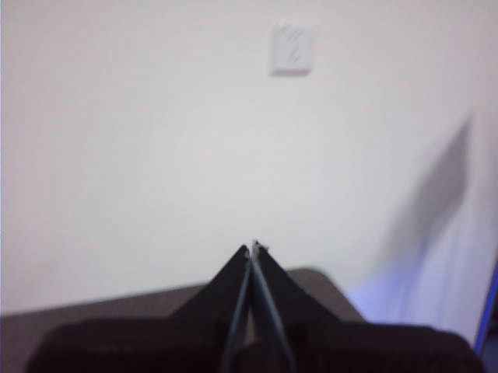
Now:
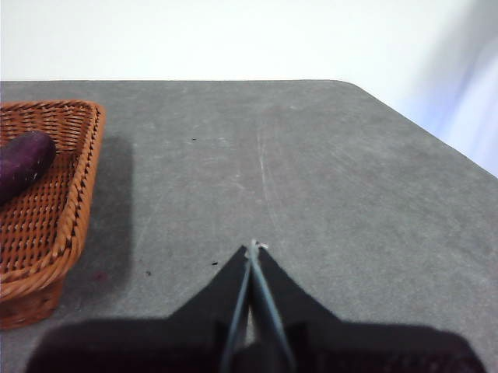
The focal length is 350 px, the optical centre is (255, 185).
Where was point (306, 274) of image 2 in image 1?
out of view
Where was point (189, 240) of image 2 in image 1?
out of view
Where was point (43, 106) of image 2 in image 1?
out of view
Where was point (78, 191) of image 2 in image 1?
out of view
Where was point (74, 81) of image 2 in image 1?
[81, 301]
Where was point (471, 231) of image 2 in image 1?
out of view
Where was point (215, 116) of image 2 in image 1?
hidden
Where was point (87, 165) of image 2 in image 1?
out of view
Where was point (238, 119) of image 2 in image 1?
hidden
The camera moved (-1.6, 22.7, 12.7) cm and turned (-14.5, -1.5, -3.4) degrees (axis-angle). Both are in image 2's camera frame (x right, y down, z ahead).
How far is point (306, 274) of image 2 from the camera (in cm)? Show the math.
Match in image 1: out of view, so can't triangulate
Depth by eye ~ 29.8 cm
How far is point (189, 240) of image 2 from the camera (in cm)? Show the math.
Match in image 1: out of view, so can't triangulate
Depth by eye ~ 32.4 cm
